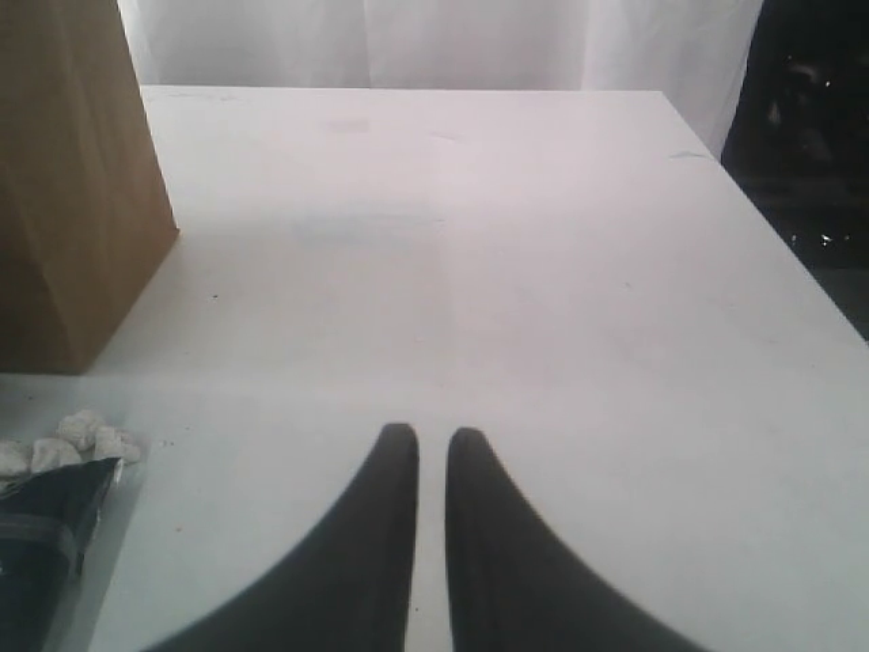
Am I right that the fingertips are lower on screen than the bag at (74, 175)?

yes

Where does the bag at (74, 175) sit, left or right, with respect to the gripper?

left

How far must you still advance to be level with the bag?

24.2 cm

